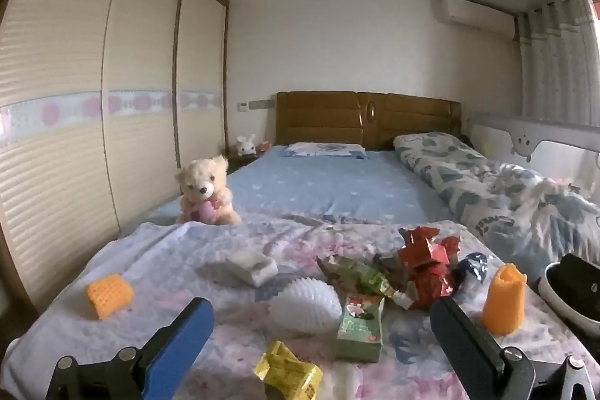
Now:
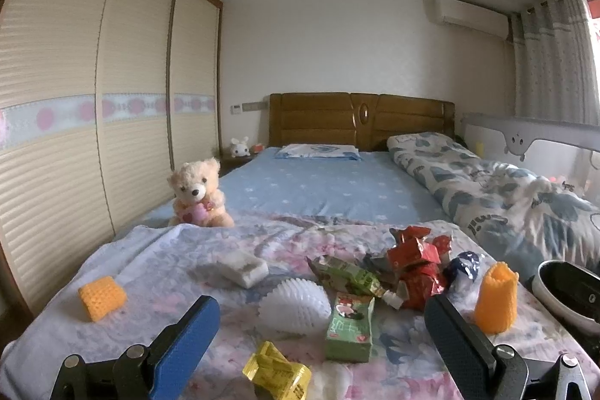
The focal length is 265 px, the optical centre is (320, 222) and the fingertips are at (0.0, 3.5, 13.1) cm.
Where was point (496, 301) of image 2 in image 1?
[504, 303]
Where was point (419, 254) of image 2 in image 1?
[429, 255]
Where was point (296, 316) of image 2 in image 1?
[306, 315]
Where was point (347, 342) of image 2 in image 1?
[358, 342]
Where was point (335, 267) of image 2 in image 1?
[345, 267]
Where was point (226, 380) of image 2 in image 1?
[236, 379]
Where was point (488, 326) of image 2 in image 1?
[496, 327]
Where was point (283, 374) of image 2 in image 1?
[295, 374]
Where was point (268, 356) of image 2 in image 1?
[279, 355]
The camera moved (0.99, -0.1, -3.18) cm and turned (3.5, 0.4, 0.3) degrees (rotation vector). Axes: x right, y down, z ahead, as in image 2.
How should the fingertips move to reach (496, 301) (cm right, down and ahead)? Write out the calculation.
Match in image 1: (504, 303)
Lens distortion: too large to triangulate
Estimated depth ≈ 25.2 cm
Right of the camera ≈ 20.9 cm
Down from the camera ≈ 9.3 cm
Offset = (right, down, depth) - fingertips = (20.9, 9.3, 25.2) - (0.0, 3.5, 13.1) = (20.9, 5.8, 12.1) cm
Between the fingers? no
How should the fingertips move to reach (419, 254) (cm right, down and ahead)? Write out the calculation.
Match in image 1: (429, 255)
Lens distortion: too large to triangulate
Estimated depth ≈ 33.4 cm
Right of the camera ≈ 13.3 cm
Down from the camera ≈ 4.3 cm
Offset = (right, down, depth) - fingertips = (13.3, 4.3, 33.4) - (0.0, 3.5, 13.1) = (13.3, 0.8, 20.3) cm
Between the fingers? no
